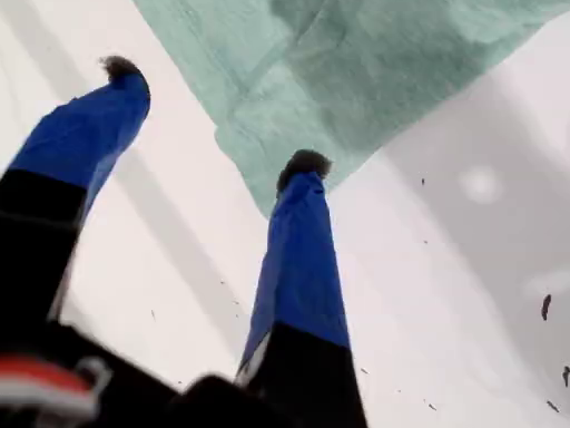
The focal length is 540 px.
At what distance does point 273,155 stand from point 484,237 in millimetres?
96

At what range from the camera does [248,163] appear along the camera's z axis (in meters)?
0.255

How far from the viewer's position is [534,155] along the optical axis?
0.628 feet

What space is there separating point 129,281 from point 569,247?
245 mm

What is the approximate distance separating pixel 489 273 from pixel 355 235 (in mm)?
57

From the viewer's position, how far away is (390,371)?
10.35 inches

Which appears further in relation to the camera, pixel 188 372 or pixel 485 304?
pixel 188 372

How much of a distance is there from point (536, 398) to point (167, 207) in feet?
0.645

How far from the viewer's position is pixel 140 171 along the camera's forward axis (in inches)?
11.58

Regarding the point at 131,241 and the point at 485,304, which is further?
the point at 131,241

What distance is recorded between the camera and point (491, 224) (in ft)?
0.687

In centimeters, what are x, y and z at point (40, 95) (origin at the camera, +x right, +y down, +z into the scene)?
(-13.8, -6.7, 30.9)

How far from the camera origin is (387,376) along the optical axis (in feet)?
0.868

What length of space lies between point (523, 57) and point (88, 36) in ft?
0.667

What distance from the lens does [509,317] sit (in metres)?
0.220

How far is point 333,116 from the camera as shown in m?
0.221

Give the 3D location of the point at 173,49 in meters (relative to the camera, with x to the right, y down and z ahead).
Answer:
(-0.052, -0.076, 0.252)

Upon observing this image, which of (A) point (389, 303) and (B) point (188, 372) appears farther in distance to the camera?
(B) point (188, 372)

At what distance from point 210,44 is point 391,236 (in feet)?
0.380

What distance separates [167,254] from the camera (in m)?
0.311

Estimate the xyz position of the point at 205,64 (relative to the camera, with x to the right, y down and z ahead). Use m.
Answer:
(-0.036, -0.068, 0.247)
